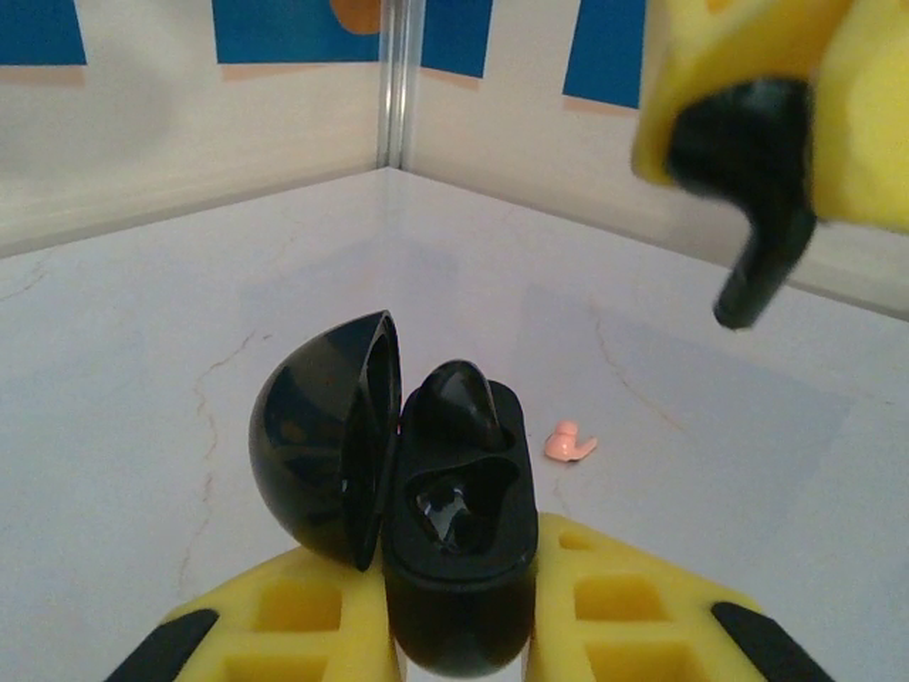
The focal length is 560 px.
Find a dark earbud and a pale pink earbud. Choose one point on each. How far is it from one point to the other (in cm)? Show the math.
Dark earbud: pixel (760, 192), depth ≈ 5.9 cm
Pale pink earbud: pixel (571, 445), depth ≈ 29.4 cm
Offset in the image plane ≈ 7.7 cm
Depth offset = 29.4 - 5.9 = 23.5 cm
Distance = √(offset in the image plane² + depth offset²) = √(7.7² + 23.5²) = 24.7 cm
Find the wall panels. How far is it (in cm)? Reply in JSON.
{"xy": [284, 29], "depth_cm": 60.7}
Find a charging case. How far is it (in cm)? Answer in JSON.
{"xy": [458, 498], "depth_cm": 7.8}
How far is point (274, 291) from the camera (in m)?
0.426
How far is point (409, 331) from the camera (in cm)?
39.9
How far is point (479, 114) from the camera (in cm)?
73.8
